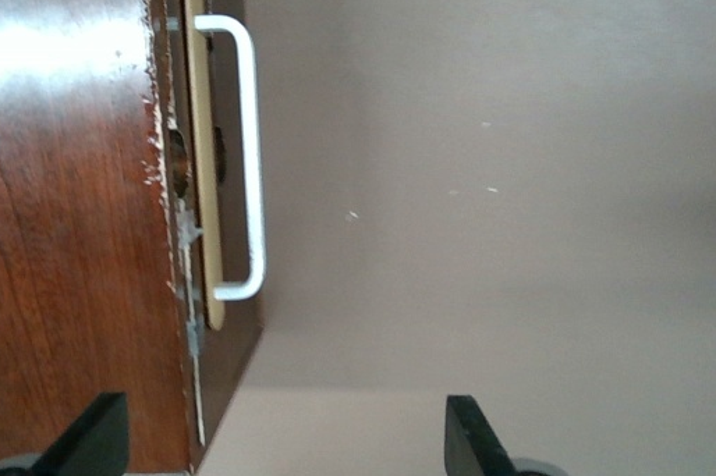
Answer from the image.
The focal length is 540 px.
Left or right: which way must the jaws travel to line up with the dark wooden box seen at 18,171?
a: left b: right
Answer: a
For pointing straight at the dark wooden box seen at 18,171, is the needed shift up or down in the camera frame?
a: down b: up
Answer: b
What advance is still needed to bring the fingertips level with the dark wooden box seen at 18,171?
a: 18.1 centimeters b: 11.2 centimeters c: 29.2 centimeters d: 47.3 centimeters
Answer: b
